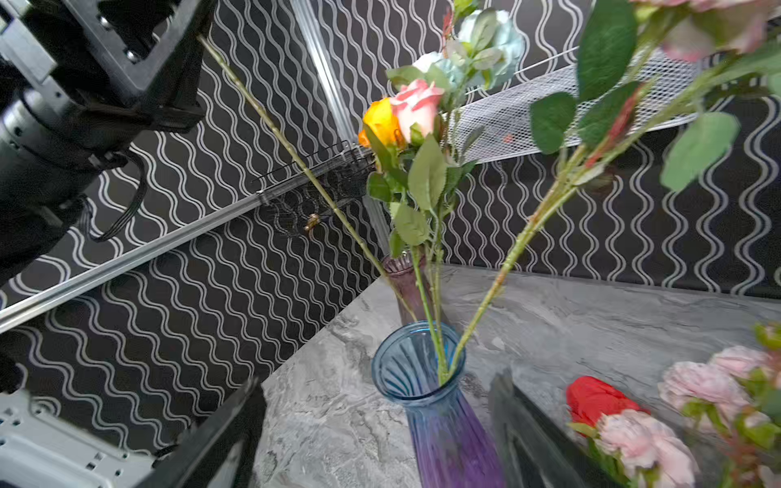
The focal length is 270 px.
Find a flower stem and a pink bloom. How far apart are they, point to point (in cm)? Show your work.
Flower stem: at (204, 41), depth: about 18.3 cm
Pink bloom: at (416, 104), depth: about 26.1 cm
Difference across the image: about 15.2 cm
Depth difference = 26.1 - 18.3 = 7.8 cm
Distance = sqrt(difference across the image^2 + depth difference^2) = sqrt(15.2^2 + 7.8^2) = 17.1 cm
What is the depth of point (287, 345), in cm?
81.0
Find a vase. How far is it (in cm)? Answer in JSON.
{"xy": [451, 441], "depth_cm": 28.2}
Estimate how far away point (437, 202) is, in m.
0.298
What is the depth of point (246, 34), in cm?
71.5
